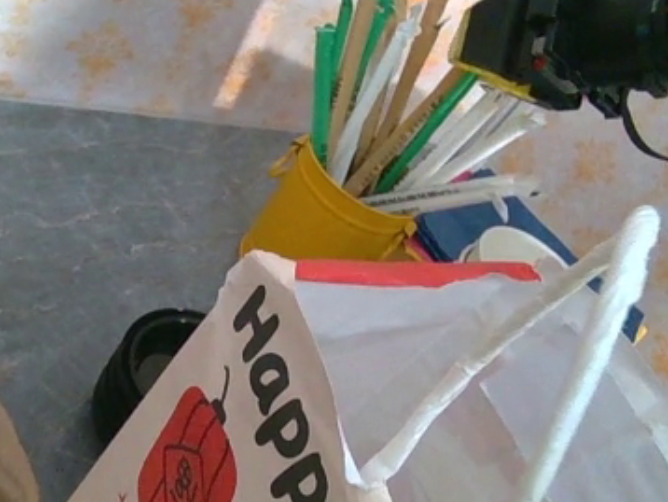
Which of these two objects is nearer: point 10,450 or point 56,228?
point 10,450

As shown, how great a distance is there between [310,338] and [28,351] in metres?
0.315

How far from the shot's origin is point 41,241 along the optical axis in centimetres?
47.8

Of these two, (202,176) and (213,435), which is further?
(202,176)

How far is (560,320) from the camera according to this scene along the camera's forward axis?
0.245 meters

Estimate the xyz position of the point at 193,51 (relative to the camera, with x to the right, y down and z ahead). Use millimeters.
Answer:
(-124, -175, 649)

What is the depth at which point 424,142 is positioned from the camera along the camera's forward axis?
55.1 cm

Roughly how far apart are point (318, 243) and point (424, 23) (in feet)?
0.522

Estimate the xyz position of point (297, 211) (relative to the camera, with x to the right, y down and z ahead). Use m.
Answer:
(-0.027, -0.027, 0.524)

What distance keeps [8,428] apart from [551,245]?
21.64 inches

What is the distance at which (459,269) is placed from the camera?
0.738ft

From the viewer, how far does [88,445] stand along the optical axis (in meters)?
0.398

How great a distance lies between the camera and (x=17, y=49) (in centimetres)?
56.0

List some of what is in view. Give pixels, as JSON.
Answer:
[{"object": "round black lid", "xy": [139, 374]}]

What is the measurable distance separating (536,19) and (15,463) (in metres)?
0.366

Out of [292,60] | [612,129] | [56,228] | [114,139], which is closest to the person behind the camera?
[56,228]

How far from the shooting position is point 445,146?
1.778 ft

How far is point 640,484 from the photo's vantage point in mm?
227
